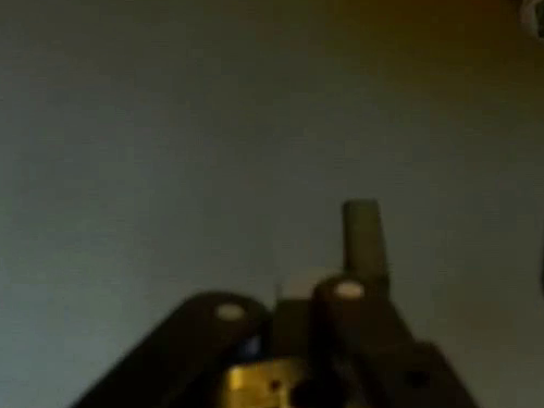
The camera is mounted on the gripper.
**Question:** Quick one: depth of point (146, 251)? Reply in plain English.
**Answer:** From the viewpoint of this photo, point (146, 251) is 1508 millimeters away.

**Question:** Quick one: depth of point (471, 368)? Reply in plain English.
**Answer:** From the viewpoint of this photo, point (471, 368) is 1556 millimeters away.

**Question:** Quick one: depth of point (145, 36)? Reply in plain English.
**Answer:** From the viewpoint of this photo, point (145, 36) is 1613 millimeters away.

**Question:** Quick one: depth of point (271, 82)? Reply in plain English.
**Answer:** From the viewpoint of this photo, point (271, 82) is 1632 millimeters away.

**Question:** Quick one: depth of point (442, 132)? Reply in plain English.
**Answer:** From the viewpoint of this photo, point (442, 132) is 1664 millimeters away.

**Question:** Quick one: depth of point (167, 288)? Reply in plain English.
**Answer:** From the viewpoint of this photo, point (167, 288) is 1498 millimeters away.

